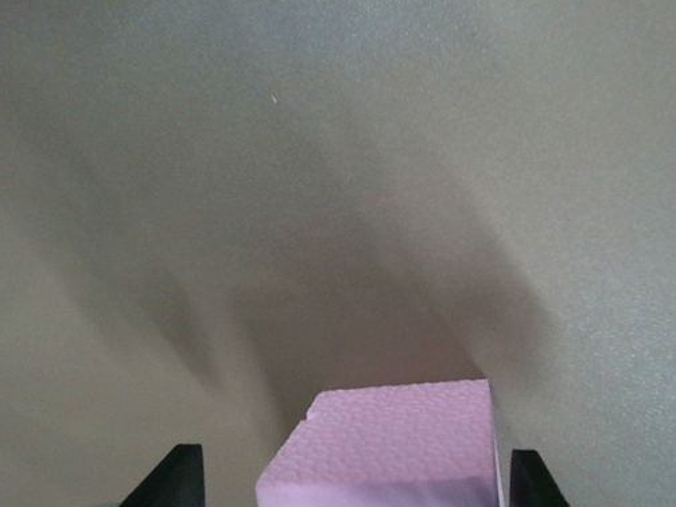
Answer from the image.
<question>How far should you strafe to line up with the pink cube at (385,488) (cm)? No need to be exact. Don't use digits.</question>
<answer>right: one centimetre</answer>
